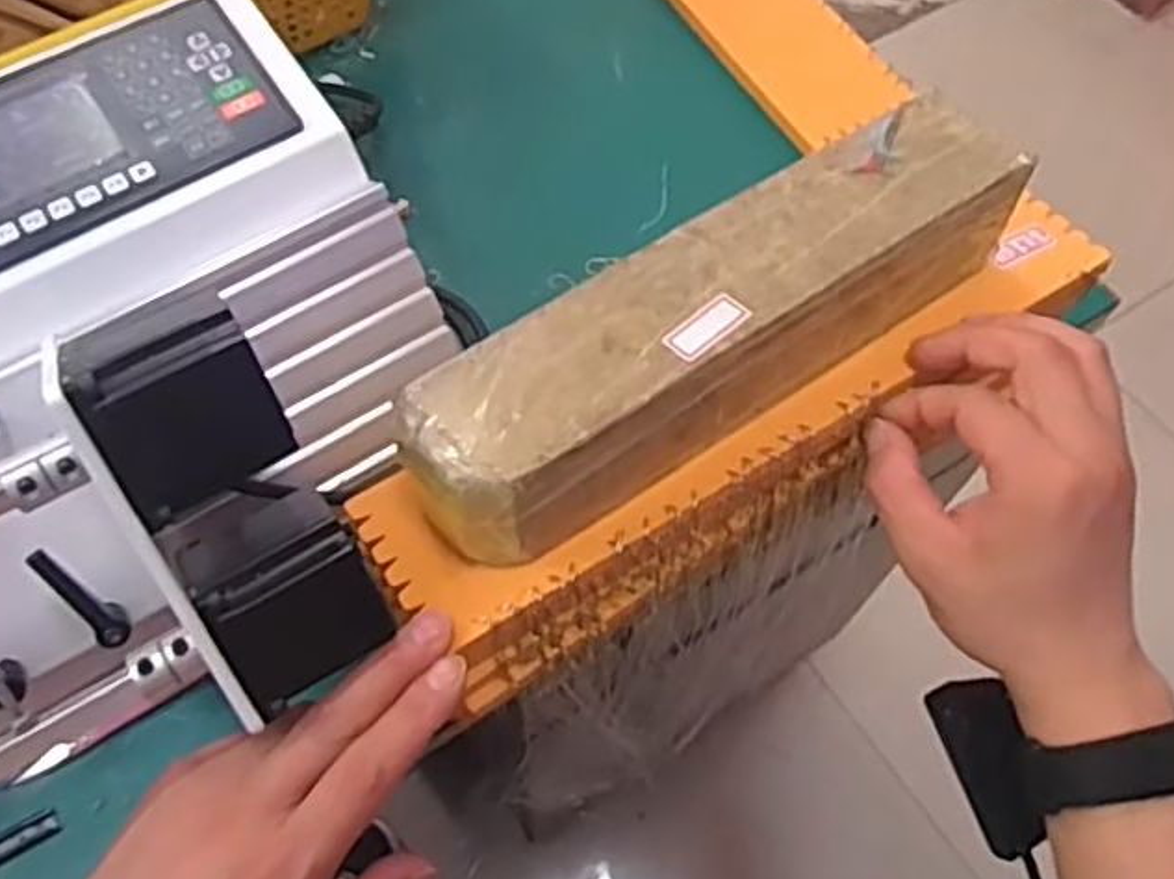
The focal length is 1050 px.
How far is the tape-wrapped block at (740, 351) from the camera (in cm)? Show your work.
Opposite edges: (423, 508), (1000, 141)
True size: about 27.8 cm
Size in pixels = sqrt((1000 - 423)^2 + (508 - 141)^2) = 684 px
Depth = focal length * true size / size in pixels = 1050 * 27.8 / 684 = 42.7 cm
